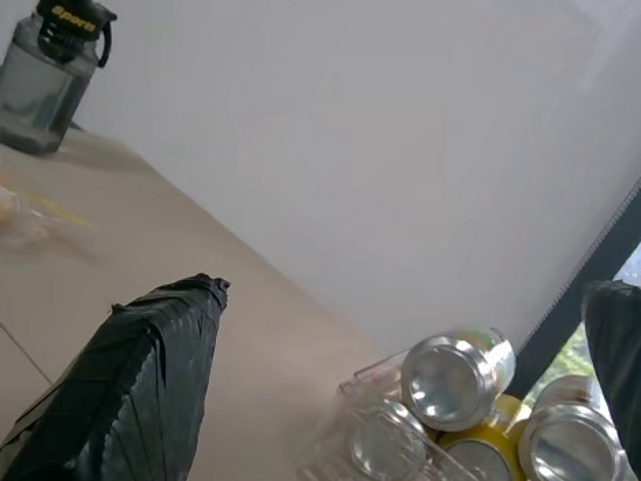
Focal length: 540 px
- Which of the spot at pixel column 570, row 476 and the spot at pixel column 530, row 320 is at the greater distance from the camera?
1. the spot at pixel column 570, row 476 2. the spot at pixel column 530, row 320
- 2
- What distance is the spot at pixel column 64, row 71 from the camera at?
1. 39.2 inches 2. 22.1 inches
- 2
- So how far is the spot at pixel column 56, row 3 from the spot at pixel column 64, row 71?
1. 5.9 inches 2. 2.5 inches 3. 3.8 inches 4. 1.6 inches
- 2
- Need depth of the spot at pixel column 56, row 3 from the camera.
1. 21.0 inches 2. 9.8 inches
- 1
